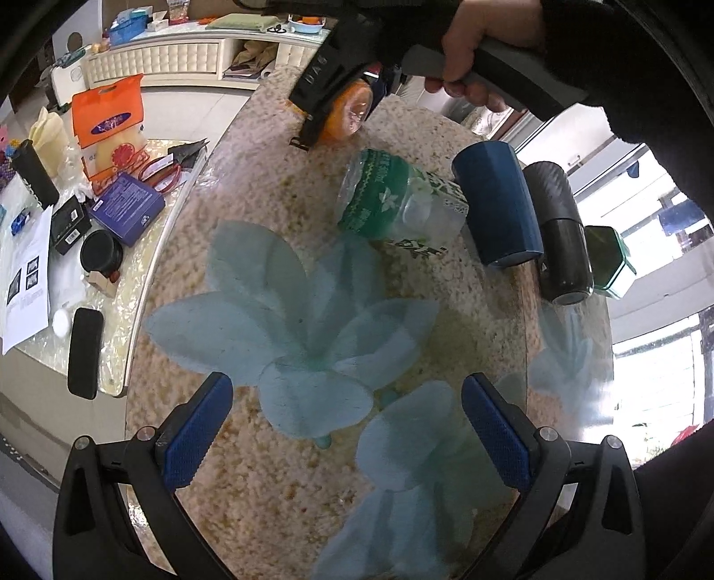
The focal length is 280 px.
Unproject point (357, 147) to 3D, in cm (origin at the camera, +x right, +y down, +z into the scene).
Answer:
(0.6, -14.9, 24.4)

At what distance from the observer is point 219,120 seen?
111.0 cm

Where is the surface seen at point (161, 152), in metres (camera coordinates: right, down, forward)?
(-0.464, -0.353, 0.479)

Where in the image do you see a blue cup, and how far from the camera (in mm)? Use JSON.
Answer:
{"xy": [498, 203], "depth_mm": 212}

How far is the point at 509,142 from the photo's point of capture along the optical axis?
3.941ft

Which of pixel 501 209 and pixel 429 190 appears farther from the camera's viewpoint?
pixel 501 209

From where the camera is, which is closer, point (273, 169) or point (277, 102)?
point (273, 169)

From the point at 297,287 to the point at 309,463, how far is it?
0.383ft

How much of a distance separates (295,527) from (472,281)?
24.6 cm

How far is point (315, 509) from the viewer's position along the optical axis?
13.7 centimetres

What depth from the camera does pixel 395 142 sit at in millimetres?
267

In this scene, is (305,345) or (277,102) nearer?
(305,345)

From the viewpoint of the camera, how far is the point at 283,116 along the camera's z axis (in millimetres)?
231

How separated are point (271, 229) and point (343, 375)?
0.375 ft

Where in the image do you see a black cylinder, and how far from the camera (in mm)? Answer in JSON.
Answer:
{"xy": [560, 237], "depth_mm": 237}

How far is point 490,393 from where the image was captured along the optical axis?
0.298 feet

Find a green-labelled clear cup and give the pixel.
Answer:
(393,201)

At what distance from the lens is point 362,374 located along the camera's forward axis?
177 mm

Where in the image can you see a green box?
(609, 263)

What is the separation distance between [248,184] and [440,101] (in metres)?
1.45

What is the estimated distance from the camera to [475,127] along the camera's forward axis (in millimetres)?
1147
